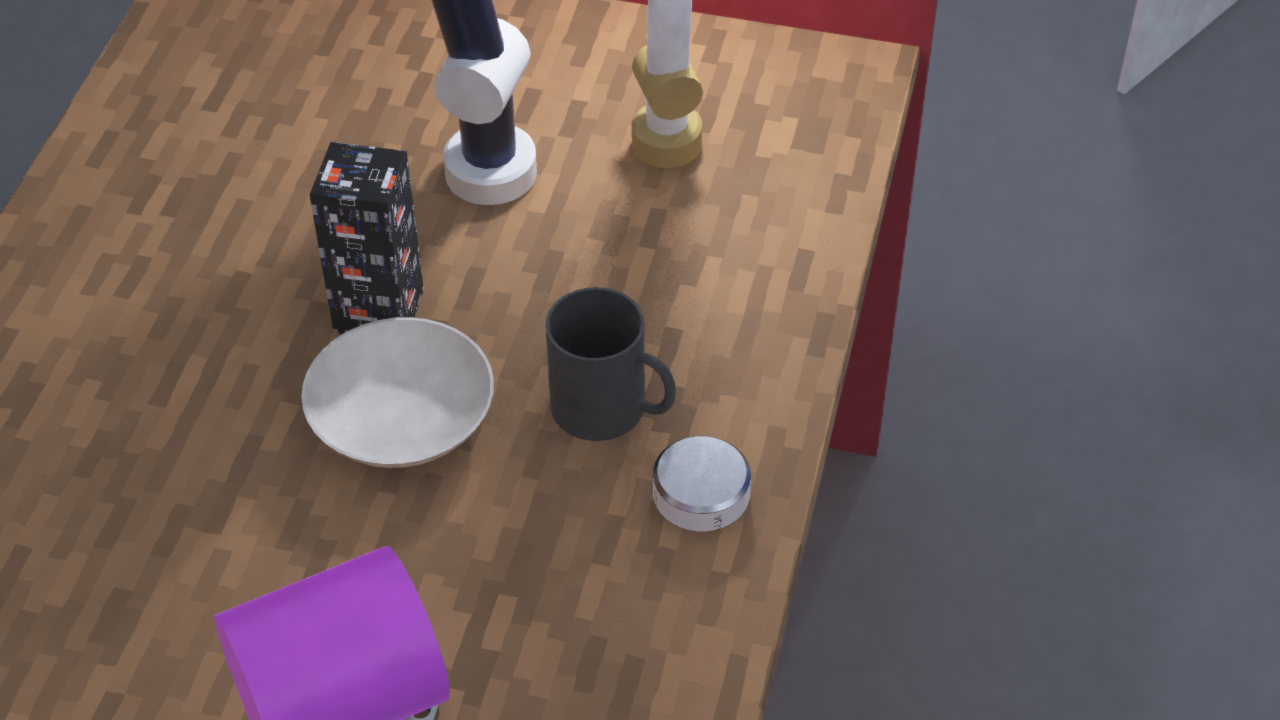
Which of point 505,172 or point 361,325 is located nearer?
point 361,325

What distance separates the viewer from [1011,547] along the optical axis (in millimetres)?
2634

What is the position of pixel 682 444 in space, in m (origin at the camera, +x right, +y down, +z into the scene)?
(0.037, 0.074, 1.804)

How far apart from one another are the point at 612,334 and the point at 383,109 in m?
0.437

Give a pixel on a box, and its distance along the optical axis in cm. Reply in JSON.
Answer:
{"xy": [366, 235], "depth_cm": 182.7}

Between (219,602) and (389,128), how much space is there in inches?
23.33

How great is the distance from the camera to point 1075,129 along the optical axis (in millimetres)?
3144

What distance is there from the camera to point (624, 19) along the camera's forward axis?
87.96 inches

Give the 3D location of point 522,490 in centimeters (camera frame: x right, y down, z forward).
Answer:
(-10.3, 11.5, 181.6)

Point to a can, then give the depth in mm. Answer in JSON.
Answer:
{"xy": [701, 483], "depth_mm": 1776}

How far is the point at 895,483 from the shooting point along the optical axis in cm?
270.2

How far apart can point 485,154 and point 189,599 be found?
0.539 m

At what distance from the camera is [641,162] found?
2088 mm

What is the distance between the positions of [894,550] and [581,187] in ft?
2.624

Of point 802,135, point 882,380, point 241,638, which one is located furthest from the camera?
point 882,380

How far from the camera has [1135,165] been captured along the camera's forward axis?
3.092 metres

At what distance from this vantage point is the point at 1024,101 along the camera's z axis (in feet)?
10.453

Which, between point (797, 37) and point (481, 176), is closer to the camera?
point (481, 176)

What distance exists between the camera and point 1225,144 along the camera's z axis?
3.121 meters
